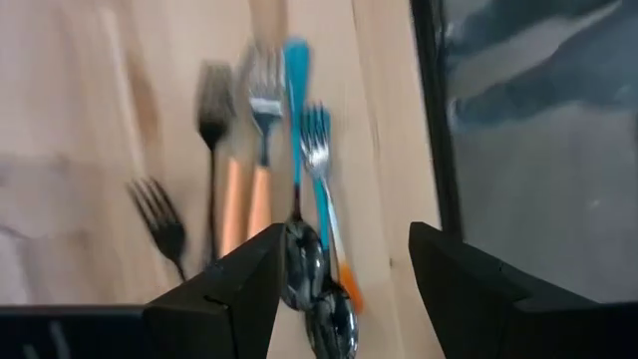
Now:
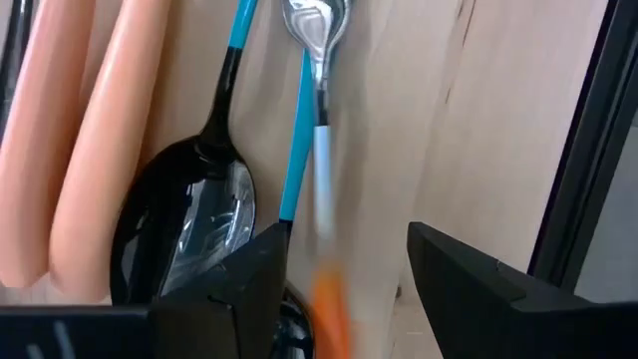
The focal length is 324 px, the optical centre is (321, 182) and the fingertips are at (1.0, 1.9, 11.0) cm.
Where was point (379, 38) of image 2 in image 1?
[345, 162]
